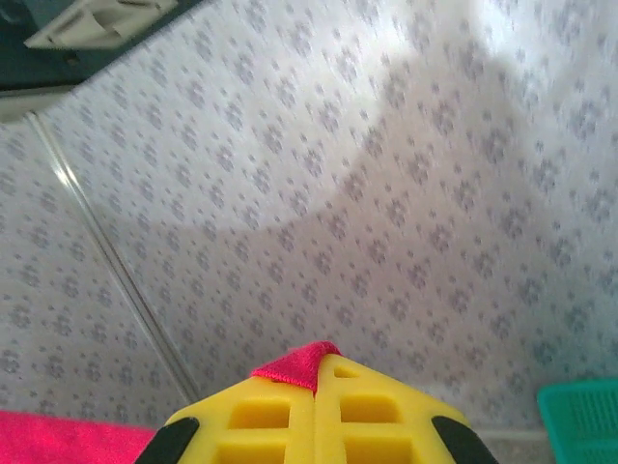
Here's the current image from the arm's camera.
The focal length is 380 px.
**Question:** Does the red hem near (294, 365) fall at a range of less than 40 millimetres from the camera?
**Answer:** No.

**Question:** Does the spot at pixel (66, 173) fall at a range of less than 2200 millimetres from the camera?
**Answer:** Yes.

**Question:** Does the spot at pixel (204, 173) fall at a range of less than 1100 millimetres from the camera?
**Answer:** Yes.

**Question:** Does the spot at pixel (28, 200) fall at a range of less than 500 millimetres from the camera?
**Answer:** No.

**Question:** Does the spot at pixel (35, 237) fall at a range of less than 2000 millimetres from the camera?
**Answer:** Yes.

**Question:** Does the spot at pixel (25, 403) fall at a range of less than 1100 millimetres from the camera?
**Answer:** Yes.

